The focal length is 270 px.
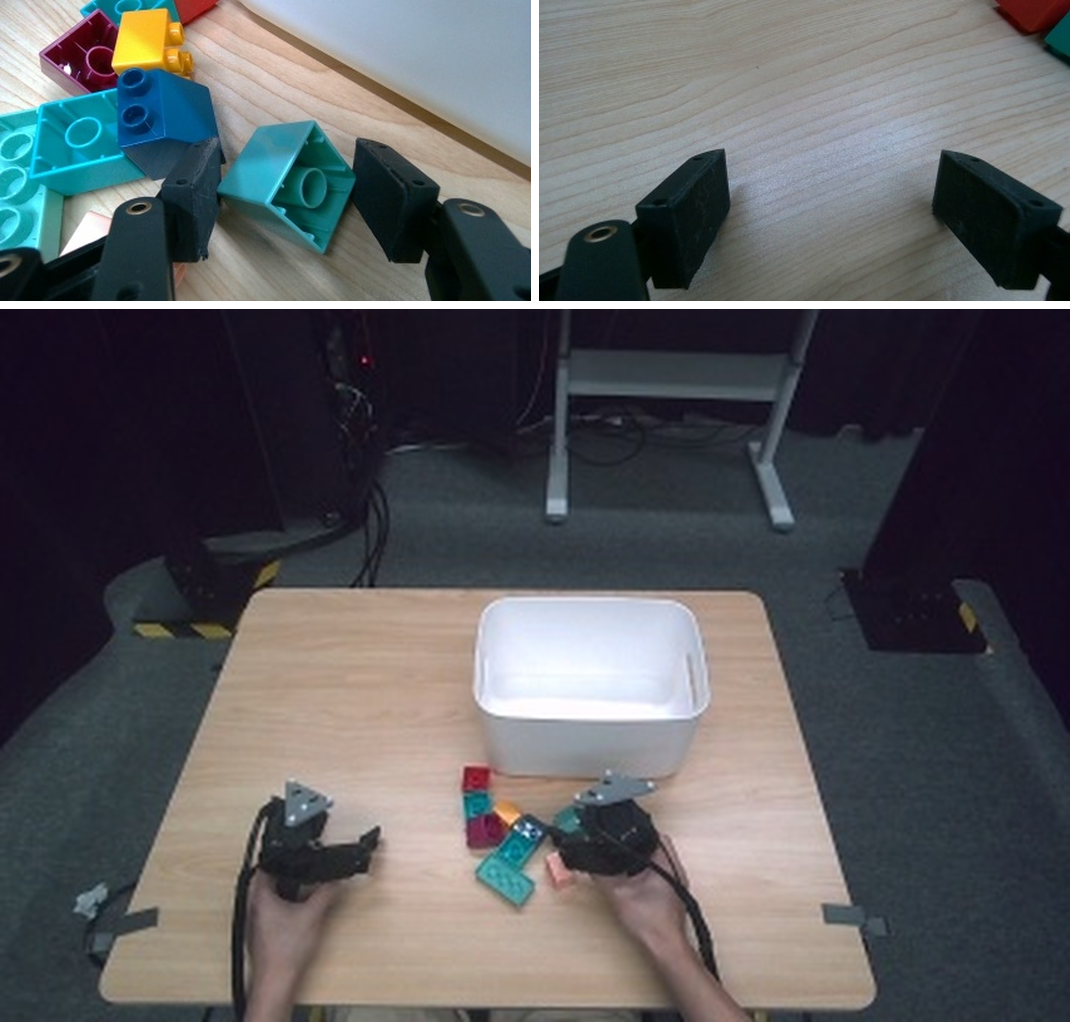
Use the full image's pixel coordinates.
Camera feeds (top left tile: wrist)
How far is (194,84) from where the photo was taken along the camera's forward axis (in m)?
0.111

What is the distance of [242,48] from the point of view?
0.480 ft

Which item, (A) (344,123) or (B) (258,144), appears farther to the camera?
(A) (344,123)

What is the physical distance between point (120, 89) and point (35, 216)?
0.057 metres

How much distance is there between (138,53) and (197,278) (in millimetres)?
85

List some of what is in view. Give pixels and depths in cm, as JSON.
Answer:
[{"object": "blue brick", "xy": [166, 113], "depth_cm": 9.3}, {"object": "small teal brick", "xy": [269, 169], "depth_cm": 7.8}]

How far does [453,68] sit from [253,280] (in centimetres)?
9.8

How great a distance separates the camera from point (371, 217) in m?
0.081

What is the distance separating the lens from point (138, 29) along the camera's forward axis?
109 mm

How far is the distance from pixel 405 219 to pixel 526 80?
0.057m

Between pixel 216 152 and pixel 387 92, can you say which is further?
pixel 387 92

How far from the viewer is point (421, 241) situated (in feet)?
0.228

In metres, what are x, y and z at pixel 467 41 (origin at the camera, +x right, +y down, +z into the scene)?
(0.061, -0.033, 0.082)

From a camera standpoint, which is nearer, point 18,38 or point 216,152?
point 216,152

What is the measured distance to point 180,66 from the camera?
0.111m

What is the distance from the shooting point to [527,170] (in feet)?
0.359

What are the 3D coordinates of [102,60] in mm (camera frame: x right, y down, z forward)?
(-73, -40, 121)

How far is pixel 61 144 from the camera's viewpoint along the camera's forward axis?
0.337 ft
